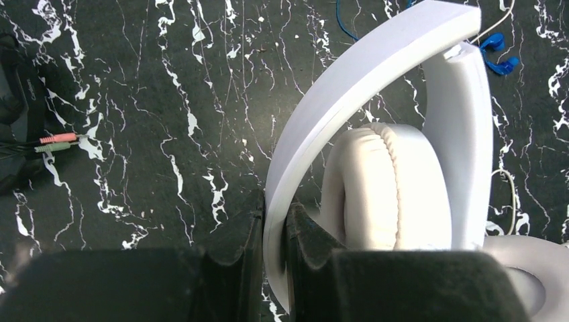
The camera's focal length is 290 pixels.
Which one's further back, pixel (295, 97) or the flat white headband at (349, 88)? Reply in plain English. Pixel (295, 97) lies farther out.
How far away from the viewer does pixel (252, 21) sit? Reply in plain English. Looks like 358 mm.
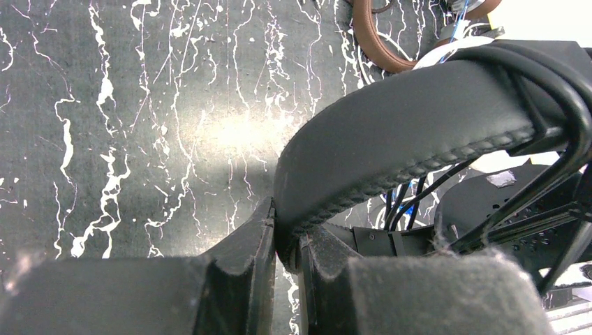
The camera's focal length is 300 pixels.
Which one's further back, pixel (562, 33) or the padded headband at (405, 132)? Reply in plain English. Pixel (562, 33) lies farther out.
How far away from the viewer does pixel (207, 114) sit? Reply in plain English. Looks like 342 mm.
